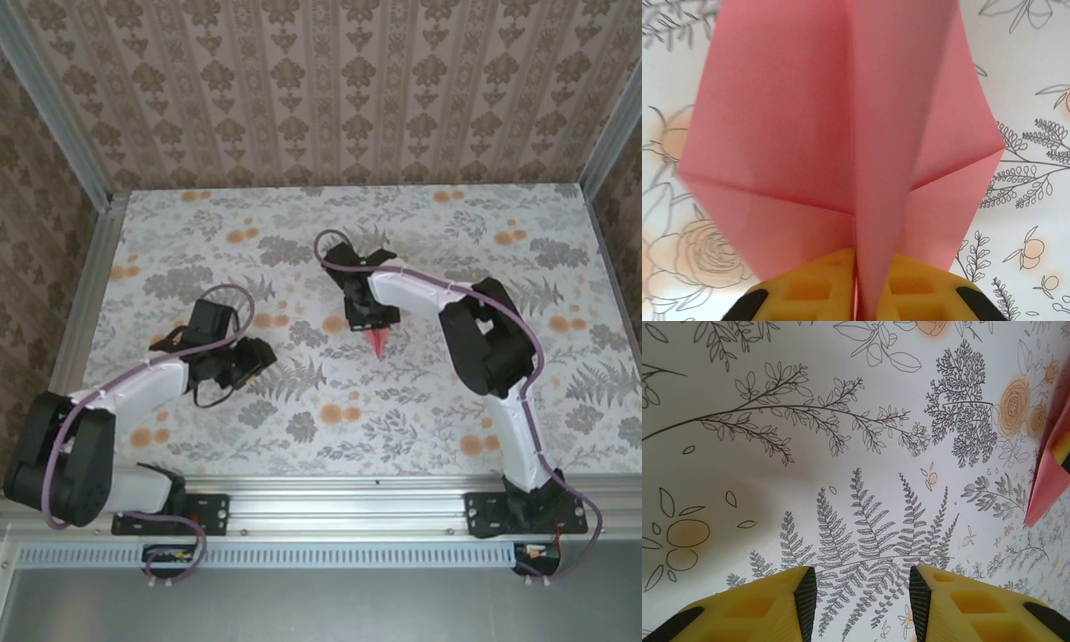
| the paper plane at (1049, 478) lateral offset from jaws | 6.8 inches right |
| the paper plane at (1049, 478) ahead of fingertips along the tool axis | 5.7 inches |
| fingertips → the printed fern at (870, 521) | 1.8 inches |
